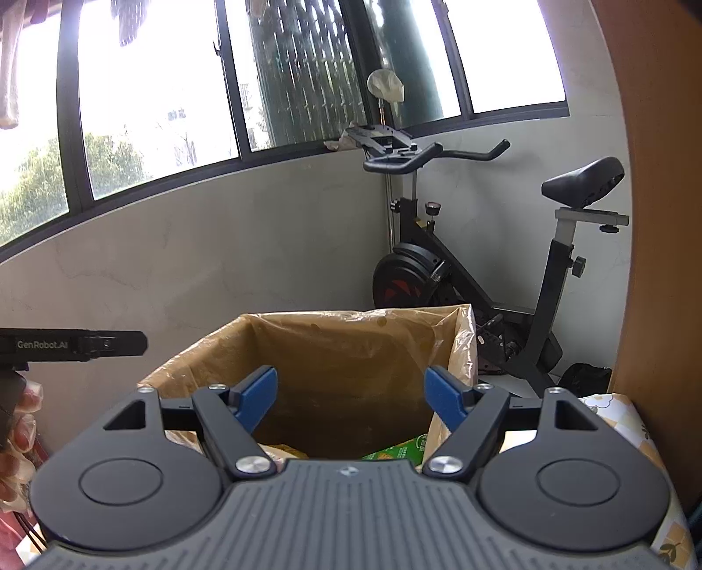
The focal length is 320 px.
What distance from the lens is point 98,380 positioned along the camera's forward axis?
949 millimetres

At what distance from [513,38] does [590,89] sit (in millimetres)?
481

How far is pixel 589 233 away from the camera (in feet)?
2.749

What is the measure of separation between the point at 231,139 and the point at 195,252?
57.5 cm

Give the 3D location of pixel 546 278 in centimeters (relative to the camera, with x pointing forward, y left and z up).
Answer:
(79.4, -55.2, 3.2)

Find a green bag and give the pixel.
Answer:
[396,451]

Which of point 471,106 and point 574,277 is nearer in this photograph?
point 574,277

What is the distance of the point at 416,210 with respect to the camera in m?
1.160

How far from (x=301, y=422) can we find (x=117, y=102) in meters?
1.440

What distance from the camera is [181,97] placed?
1.127 m

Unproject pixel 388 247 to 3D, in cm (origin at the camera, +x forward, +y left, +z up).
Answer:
(163.1, -20.3, 21.3)

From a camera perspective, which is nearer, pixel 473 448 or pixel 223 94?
pixel 473 448

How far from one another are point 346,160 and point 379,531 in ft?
4.866

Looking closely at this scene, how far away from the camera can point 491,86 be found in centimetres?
110.4

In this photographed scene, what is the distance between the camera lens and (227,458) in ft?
0.189

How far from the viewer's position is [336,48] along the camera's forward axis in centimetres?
149.7

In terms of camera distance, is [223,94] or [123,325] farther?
[223,94]

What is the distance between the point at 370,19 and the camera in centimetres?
145.1

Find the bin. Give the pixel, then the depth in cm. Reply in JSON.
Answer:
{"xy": [351, 345], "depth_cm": 36.6}
